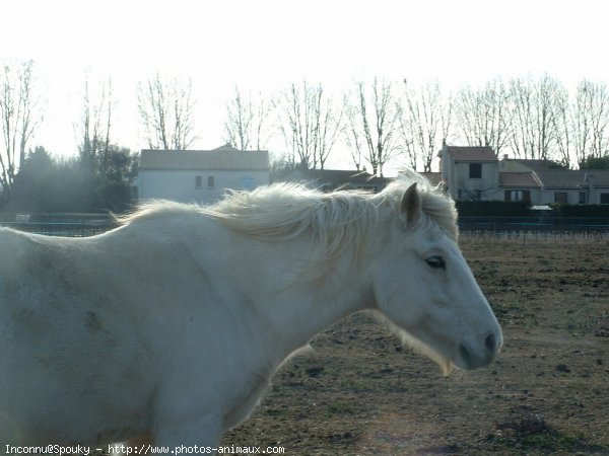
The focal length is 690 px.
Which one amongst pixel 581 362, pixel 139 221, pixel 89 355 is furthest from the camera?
pixel 581 362

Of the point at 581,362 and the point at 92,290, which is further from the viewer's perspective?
the point at 581,362

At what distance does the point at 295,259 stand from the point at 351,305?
1.38ft

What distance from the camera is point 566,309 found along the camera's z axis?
38.0 feet

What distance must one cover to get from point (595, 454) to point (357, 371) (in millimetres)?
2773

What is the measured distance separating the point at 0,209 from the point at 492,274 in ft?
118

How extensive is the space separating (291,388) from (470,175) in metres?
64.0

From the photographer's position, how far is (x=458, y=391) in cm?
656

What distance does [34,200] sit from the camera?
45.9 metres

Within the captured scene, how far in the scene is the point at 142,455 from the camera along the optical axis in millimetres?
3371

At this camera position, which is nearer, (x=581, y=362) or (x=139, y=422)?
(x=139, y=422)

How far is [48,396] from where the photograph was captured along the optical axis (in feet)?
9.42

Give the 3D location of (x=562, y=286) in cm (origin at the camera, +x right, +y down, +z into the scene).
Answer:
(556, 126, 1480)

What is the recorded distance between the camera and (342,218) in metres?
3.66

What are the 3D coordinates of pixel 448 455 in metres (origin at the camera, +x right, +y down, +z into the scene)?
(1.05, 1.66, 5.02)

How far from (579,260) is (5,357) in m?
21.1

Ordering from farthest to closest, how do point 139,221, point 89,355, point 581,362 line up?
point 581,362 → point 139,221 → point 89,355

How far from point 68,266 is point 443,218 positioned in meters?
1.93

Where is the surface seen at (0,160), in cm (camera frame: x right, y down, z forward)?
(-2238, -497, 5056)

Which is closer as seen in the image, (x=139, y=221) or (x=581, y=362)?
(x=139, y=221)

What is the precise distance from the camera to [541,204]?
70375 millimetres

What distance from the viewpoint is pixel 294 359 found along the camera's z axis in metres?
7.85

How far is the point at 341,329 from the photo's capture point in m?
9.66
